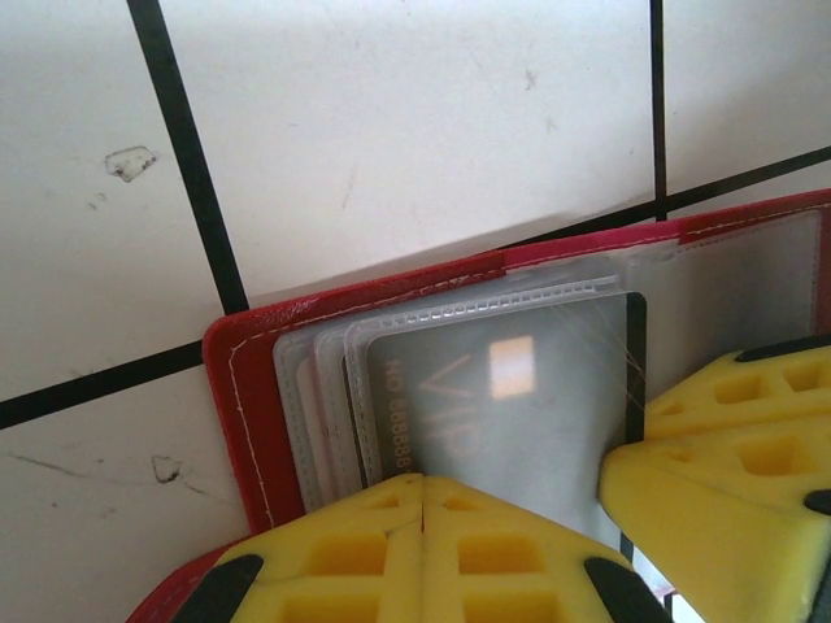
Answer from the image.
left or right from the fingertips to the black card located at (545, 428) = Right
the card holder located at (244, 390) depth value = 3.3 in
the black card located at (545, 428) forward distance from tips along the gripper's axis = 0.5 in
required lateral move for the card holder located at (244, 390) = Left
